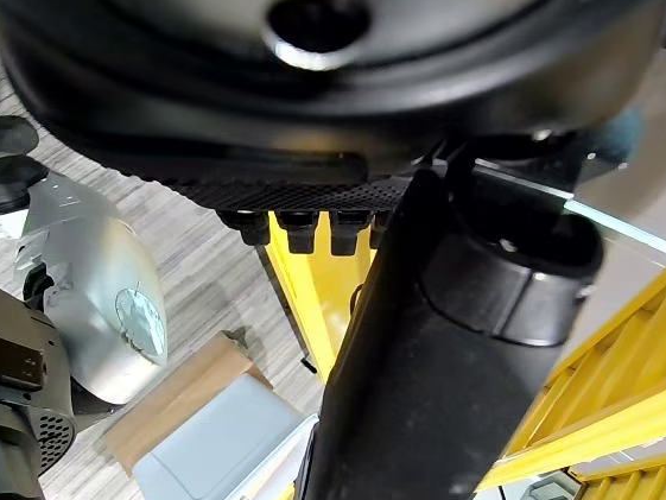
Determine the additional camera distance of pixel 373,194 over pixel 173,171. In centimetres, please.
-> 2.2 cm
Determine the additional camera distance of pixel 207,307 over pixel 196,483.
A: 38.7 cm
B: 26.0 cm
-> B
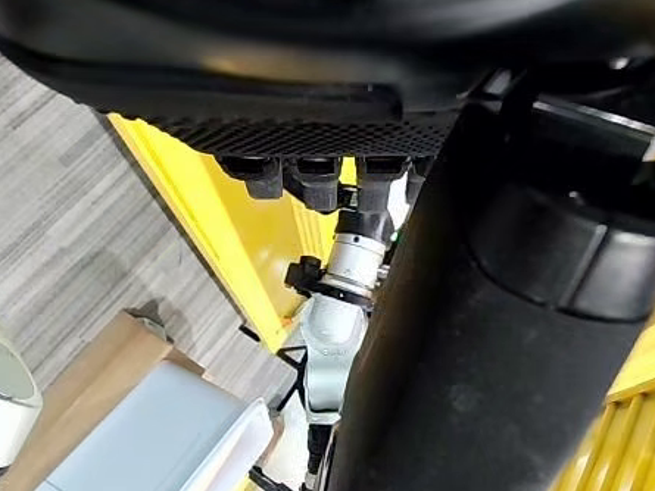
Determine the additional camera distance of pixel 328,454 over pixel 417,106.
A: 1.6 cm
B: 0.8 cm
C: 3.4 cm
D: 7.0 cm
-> C
